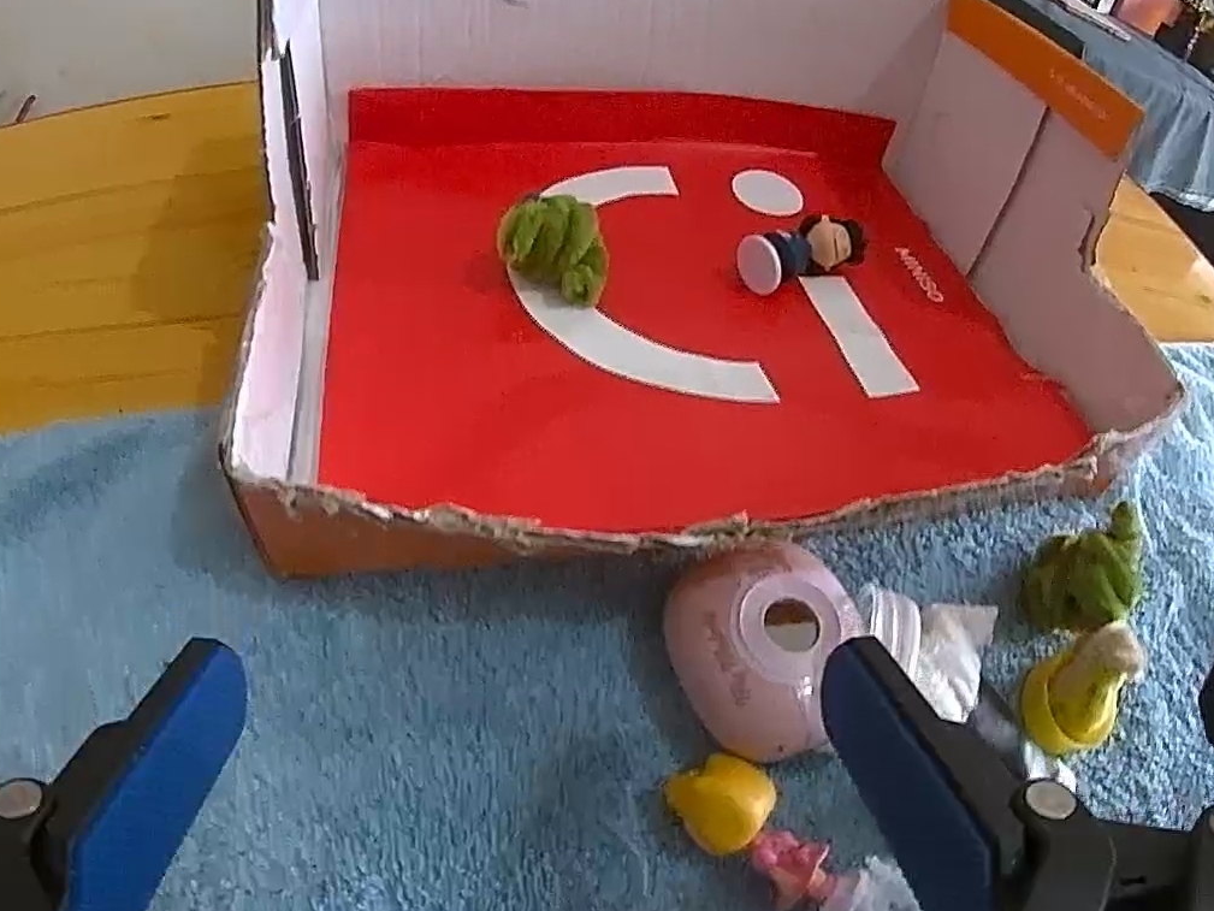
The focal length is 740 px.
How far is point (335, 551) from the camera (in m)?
0.157
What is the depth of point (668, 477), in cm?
19.4
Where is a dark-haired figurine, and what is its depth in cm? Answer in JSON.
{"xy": [821, 246], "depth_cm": 25.5}
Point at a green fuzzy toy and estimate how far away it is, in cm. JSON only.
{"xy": [546, 235], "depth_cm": 22.6}
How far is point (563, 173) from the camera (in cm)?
29.1
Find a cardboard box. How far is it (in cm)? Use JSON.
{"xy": [1008, 137], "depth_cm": 24.0}
